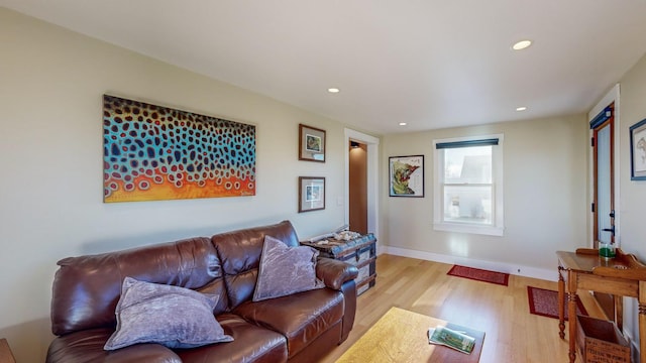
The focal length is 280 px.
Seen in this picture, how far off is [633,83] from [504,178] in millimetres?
2187

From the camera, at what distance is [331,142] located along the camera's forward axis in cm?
407

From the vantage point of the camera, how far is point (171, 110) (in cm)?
222

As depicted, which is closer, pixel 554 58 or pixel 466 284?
pixel 554 58

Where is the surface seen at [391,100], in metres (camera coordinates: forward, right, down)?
(3.17, 0.77, -0.92)

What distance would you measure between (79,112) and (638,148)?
13.0 feet

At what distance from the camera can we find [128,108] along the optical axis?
1.98 metres

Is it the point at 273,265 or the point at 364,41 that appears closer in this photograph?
the point at 364,41

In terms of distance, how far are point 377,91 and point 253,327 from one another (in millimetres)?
2370

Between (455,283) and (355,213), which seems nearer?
(455,283)

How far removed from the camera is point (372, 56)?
2107 millimetres

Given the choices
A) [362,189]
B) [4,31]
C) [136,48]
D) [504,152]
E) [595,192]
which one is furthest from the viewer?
[362,189]

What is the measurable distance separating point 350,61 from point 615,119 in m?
2.59

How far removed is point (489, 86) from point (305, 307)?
8.48ft

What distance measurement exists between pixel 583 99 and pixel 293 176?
3379 millimetres

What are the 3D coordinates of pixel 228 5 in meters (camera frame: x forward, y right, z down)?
(1.52, -0.51, -0.95)

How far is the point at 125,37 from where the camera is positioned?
186 cm

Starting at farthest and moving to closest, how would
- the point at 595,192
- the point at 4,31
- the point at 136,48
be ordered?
the point at 595,192 > the point at 136,48 > the point at 4,31

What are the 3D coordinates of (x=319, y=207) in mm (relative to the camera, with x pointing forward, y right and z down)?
(3791, -48, 348)

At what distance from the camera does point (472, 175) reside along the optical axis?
460cm

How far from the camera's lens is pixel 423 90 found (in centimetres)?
282

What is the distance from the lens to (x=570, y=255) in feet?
8.16

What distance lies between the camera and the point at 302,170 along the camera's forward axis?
11.6 feet
